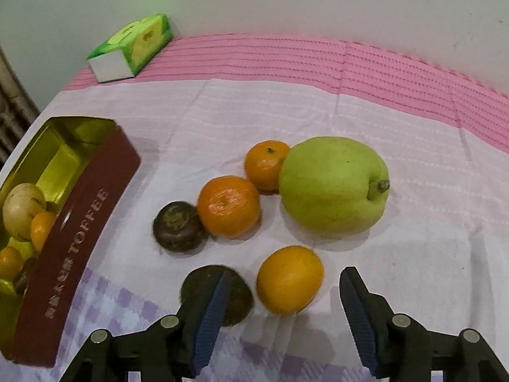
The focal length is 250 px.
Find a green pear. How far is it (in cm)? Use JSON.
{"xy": [333, 180], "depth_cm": 12.1}
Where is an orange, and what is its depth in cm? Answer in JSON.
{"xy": [290, 278], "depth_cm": 12.7}
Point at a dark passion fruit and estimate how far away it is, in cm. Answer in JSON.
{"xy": [178, 230], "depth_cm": 15.1}
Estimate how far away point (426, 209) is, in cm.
17.5
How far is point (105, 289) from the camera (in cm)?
15.0
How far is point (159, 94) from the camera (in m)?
0.263
